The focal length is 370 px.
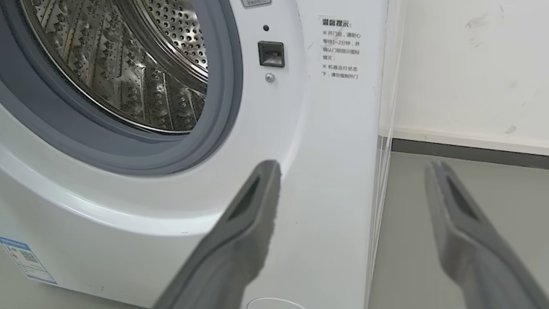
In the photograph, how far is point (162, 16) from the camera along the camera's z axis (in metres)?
0.816

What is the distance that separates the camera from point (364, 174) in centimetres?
34.1

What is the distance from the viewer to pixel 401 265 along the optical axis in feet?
2.257

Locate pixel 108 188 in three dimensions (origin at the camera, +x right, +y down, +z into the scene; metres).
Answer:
(-0.212, 0.044, 0.521)

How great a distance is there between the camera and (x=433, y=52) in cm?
81.1

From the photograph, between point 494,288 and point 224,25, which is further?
point 224,25

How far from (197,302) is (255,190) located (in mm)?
34

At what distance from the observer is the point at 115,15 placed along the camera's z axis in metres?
0.779

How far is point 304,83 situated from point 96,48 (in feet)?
1.854

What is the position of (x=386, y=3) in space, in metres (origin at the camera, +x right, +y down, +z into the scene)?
(0.080, -0.110, 0.251)

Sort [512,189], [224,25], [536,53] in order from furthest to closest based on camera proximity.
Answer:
[512,189] > [536,53] > [224,25]

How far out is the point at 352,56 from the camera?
0.916 feet

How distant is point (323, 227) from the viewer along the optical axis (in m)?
0.401

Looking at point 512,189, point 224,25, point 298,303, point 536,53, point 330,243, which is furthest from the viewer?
point 512,189

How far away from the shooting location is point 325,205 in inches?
15.00

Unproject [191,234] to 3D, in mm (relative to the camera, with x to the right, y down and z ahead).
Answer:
(-100, 99, 480)

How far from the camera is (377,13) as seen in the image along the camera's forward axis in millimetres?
255

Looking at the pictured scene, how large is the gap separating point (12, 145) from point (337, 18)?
47.8cm

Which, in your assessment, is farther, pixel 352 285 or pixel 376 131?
pixel 352 285

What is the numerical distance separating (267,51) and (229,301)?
0.280 metres

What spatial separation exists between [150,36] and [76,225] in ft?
1.462

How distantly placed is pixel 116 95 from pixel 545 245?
0.902m

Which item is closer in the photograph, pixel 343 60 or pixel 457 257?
pixel 457 257
